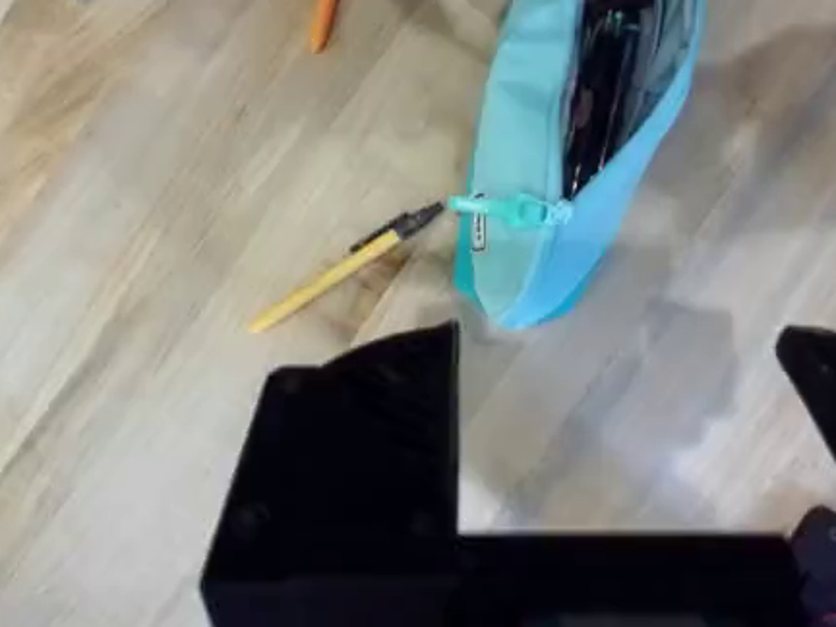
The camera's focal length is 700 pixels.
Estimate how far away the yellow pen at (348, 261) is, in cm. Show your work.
Real span ≈ 14.2 cm
Edge pixels: (250, 326), (438, 203)
Span in pixels = sqrt((438 - 250)^2 + (326 - 203)^2) = 225 px
Depth = focal length * real span / span in pixels = 700 * 14.2 / 225 = 44.2 cm
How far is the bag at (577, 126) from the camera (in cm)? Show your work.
Real span ≈ 9.9 cm
Edge pixels: (483, 97), (655, 150)
Span in pixels = sqrt((655 - 483)^2 + (150 - 97)^2) = 180 px
Depth = focal length * real span / span in pixels = 700 * 9.9 / 180 = 38.5 cm
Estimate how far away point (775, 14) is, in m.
0.44
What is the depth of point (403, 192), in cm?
45.0
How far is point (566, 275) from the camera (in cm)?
39.0
